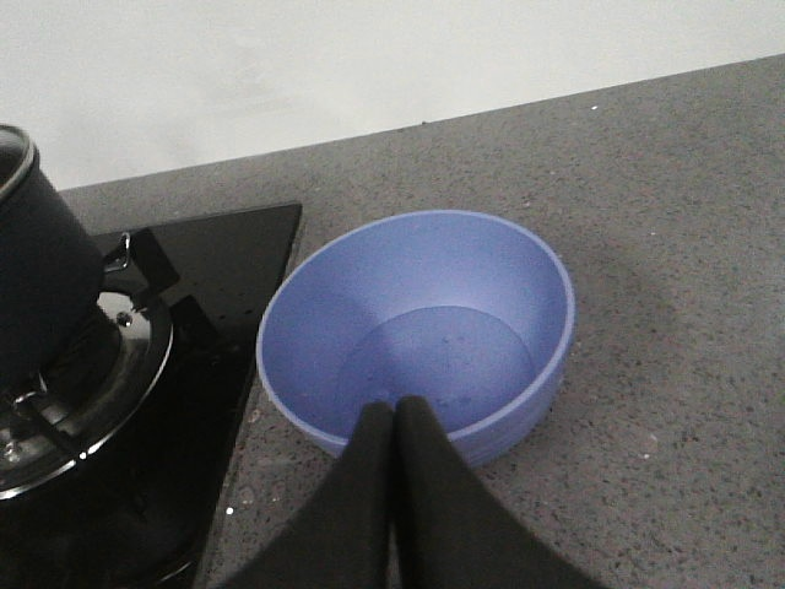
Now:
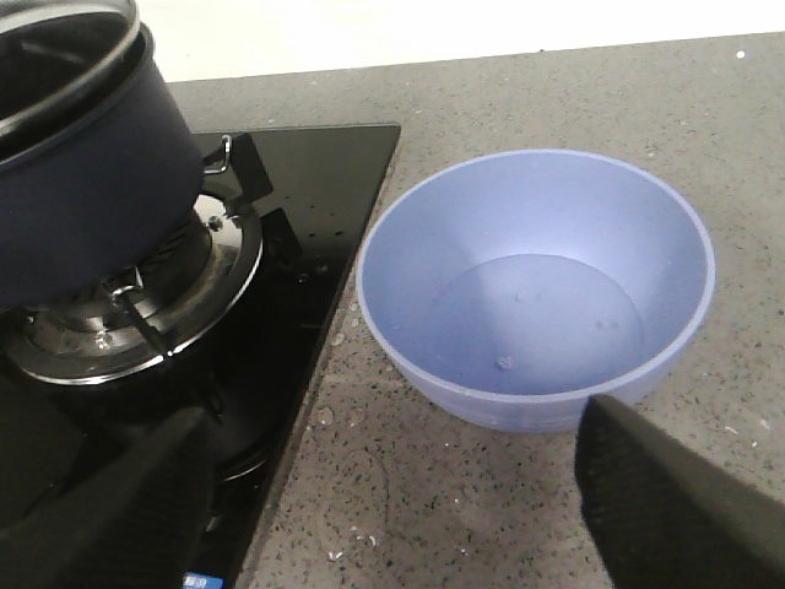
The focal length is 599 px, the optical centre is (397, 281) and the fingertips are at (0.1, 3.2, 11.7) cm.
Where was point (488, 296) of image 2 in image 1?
[393, 352]
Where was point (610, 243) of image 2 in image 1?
[493, 288]
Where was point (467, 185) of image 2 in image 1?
[358, 252]
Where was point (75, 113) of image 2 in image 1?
out of view
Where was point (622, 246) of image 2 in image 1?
[503, 288]
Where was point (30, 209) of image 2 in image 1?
out of view
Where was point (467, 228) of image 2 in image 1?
[365, 292]
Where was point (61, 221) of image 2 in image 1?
out of view
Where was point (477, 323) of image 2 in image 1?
[384, 379]
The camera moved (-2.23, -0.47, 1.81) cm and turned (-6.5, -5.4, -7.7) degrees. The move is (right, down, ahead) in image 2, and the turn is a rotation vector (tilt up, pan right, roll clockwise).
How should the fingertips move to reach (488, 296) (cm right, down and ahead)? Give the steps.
Match in image 1: (393, 352)
Lens distortion: small
Corrected for the turn = (393, 352) rotated by (6.5, 5.4, 7.7) degrees = (444, 287)
Parallax in x = 444 - 488 = -44 px
Pixels from centre = 444 - 397 = 47 px
Depth = (focal length * move right - pixels from centre * move ahead) / parallax = (599 * (-2.23) - 47 * 1.81) / (-44) = (-1335.77 - 85.07) / (-44) = -1420.84 / (-44) = 32.3 cm
Right of the camera = (x - centre x) * depth / focal length = (488 - 397) * 32.3 / 599 = 4.9 cm
Down from the camera = (y - centre y) * depth / focal length = (296 - 281) * 32.3 / 599 = 0.8 cm
From the fingertips = (right, down, depth) - fingertips = (4.9, 0.8, 32.3) - (0.1, 3.2, 11.7) = (4.8, -2.4, 20.6) cm
Between the fingers? no
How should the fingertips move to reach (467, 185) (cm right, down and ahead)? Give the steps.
Match in image 1: (358, 252)
Lens distortion: small
Corrected for the turn = (358, 252) rotated by (6.5, 5.4, 7.7) degrees = (423, 182)
Parallax in x = 423 - 467 = -44 px
Pixels from centre = 423 - 397 = 26 px
Depth = (focal length * move right - pixels from centre * move ahead) / parallax = (599 * (-2.23) - 26 * 1.81) / (-44) = (-1335.77 - 47.06) / (-44) = -1382.83 / (-44) = 31.4 cm
Right of the camera = (x - centre x) * depth / focal length = (467 - 397) * 31.4 / 599 = 3.7 cm
Down from the camera = (y - centre y) * depth / focal length = (185 - 281) * 31.4 / 599 = -5.0 cm
From the fingertips = (right, down, depth) - fingertips = (3.7, -5.0, 31.4) - (0.1, 3.2, 11.7) = (3.6, -8.2, 19.7) cm
Between the fingers? no
